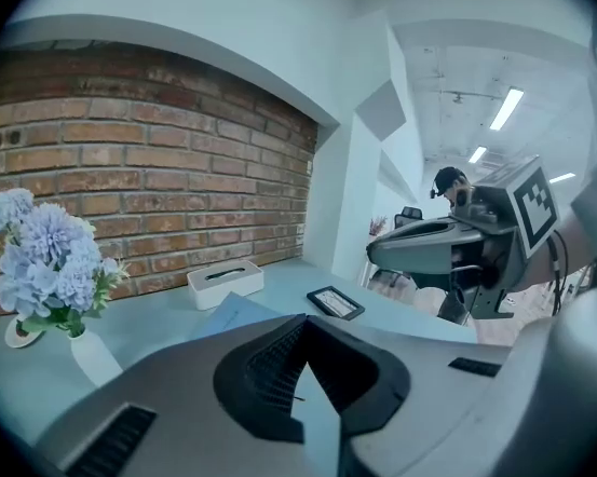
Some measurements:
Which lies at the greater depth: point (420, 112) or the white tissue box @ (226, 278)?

point (420, 112)

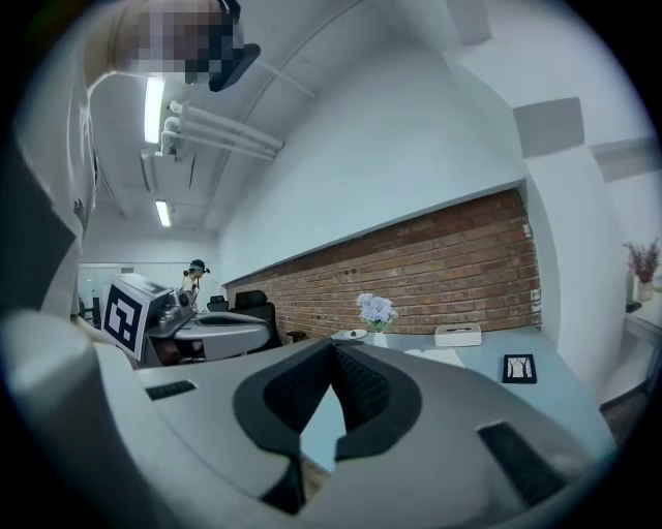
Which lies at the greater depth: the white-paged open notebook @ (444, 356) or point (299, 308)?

point (299, 308)

